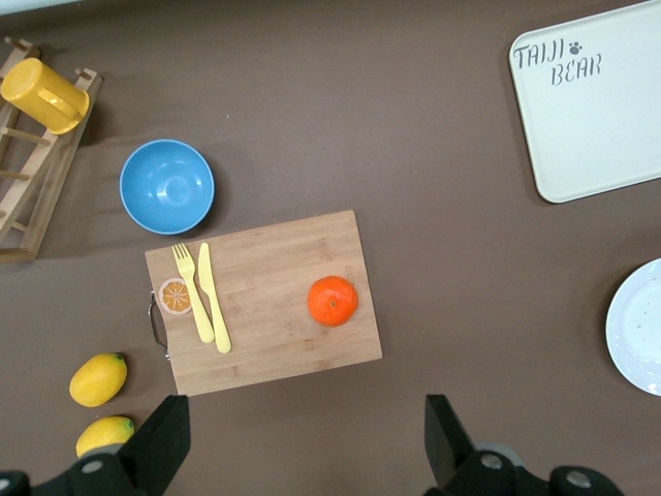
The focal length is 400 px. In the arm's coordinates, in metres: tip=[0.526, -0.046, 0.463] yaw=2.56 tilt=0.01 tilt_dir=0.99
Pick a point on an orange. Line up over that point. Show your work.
Orange: at (332, 297)
Where the gripper would land: (327, 264)
Offset right in the image ≈ 0.006 m
Offset up in the image ≈ -0.039 m
Image right, in the arm's axes = (cos(yaw), sin(yaw)) = (cos(2.56), sin(2.56)) = (-0.836, 0.549)
Image up, in the arm's axes = (-sin(yaw), cos(yaw)) = (-0.549, -0.836)
Move = offset right · image right + offset up · image up = 0.006 · (-0.836, 0.549) + (-0.039) · (-0.549, -0.836) = (0.016, 0.036) m
New position = tip + move = (0.526, -0.046) + (0.016, 0.036) = (0.542, -0.010) m
Length of the move = √(0.016² + 0.036²) = 0.039 m
Lined up before the move (within 0.02 m)? 0.039 ≥ 0.02, so no
